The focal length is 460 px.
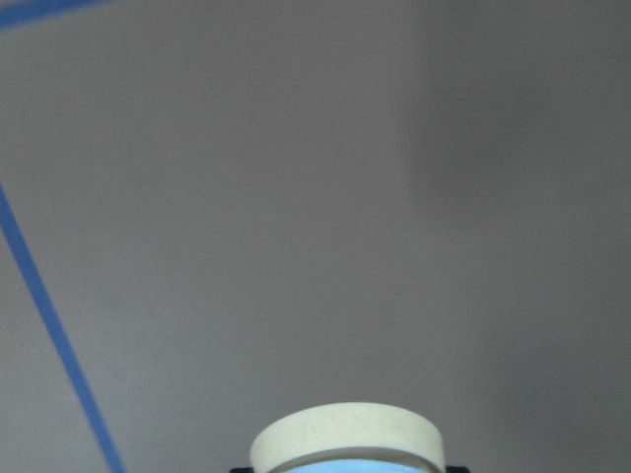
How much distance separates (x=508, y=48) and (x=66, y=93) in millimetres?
247

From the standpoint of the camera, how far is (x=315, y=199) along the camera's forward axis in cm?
27.4

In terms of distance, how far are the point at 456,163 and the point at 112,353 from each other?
0.816 ft

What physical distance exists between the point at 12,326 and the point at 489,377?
31.3 centimetres

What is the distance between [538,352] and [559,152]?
13.1 cm

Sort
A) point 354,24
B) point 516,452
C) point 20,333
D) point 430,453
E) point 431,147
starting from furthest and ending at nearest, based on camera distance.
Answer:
point 516,452 → point 20,333 → point 431,147 → point 354,24 → point 430,453

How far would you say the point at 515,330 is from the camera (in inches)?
11.78

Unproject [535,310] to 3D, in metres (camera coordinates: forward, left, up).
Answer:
(0.296, -0.142, -0.047)

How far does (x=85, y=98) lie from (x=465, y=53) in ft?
0.698

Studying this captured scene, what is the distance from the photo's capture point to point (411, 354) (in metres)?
0.304

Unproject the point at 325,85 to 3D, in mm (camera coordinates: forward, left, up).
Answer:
(255, -6, 85)

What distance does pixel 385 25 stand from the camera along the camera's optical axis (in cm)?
24.8

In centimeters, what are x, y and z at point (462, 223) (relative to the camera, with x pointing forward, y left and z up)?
(28.2, -9.1, 0.9)

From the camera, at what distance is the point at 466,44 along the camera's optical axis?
10.00 inches

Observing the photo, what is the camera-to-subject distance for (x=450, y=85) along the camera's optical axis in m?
0.260

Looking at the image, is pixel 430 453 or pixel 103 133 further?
pixel 103 133

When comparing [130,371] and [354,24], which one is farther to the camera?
[130,371]

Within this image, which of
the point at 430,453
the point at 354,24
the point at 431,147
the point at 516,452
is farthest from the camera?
the point at 516,452

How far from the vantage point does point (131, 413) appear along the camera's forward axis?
12.28 inches

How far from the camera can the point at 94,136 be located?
259 millimetres

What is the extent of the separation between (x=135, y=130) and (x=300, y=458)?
20.2 centimetres

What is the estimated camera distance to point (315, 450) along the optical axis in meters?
0.132

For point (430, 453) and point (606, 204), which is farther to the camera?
point (606, 204)
